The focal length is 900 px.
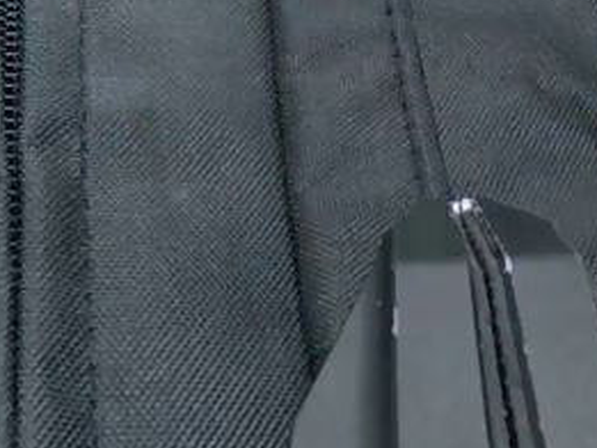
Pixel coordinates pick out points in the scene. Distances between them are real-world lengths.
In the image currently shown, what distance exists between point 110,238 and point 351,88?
3.4 cm

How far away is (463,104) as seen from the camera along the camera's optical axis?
11.4cm

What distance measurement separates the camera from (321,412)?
0.225ft

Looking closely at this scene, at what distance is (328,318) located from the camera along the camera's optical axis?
0.097 meters

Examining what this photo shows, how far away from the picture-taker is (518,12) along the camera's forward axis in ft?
0.403

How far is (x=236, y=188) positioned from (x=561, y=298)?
4.8cm

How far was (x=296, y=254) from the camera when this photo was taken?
0.104 m

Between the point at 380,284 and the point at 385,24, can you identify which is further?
the point at 385,24

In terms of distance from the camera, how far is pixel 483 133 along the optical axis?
4.44 inches

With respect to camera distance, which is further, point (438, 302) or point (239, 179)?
point (239, 179)

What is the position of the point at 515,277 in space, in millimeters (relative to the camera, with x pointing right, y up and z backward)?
(18, -4, -74)

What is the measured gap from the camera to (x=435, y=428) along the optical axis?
0.210ft

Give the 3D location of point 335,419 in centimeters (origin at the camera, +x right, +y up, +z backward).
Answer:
(0.3, -1.4, -6.8)

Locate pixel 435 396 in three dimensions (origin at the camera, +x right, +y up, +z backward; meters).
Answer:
(0.010, -0.012, -0.066)

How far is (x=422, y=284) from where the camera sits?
0.075m

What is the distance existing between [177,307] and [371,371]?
0.036m

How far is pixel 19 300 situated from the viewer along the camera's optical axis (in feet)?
0.332

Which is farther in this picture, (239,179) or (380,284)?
(239,179)

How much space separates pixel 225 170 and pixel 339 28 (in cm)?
2.5
